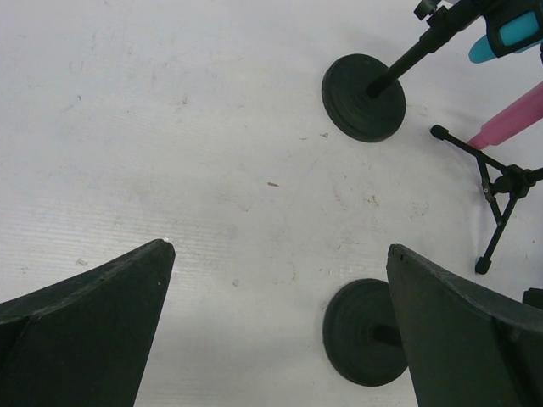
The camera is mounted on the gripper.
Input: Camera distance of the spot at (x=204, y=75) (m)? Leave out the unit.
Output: 0.400
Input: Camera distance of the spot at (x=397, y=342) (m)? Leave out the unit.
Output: 0.391
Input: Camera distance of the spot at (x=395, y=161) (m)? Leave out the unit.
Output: 0.456
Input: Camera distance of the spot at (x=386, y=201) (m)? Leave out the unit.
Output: 0.438
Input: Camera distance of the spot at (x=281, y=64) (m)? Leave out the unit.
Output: 0.434
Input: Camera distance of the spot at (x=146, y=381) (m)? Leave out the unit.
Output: 0.317
